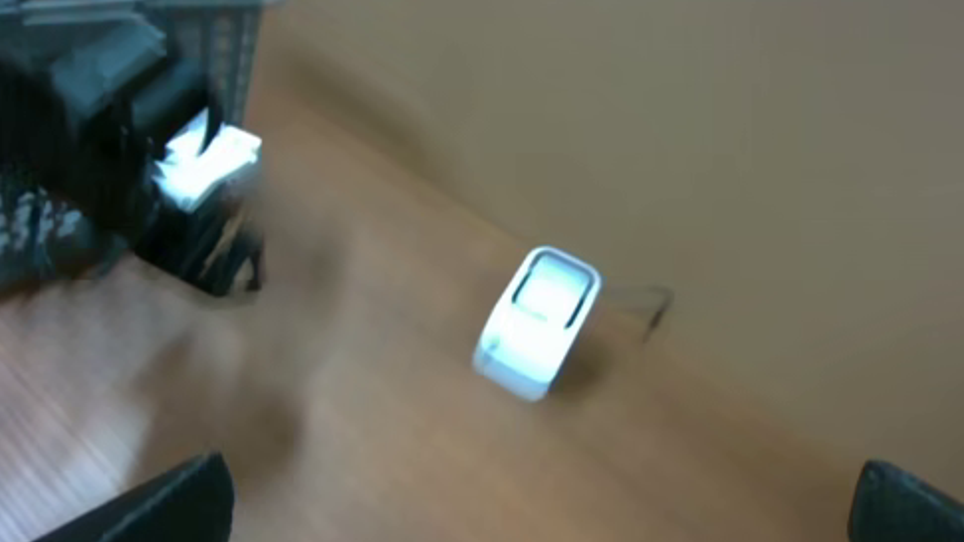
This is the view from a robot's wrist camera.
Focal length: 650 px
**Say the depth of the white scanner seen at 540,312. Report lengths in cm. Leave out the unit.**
68.3

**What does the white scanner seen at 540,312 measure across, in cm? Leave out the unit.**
9.0

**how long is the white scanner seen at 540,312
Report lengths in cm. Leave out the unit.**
16.3

